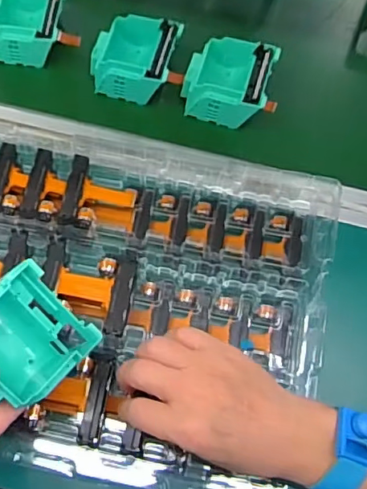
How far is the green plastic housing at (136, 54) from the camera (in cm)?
51.8
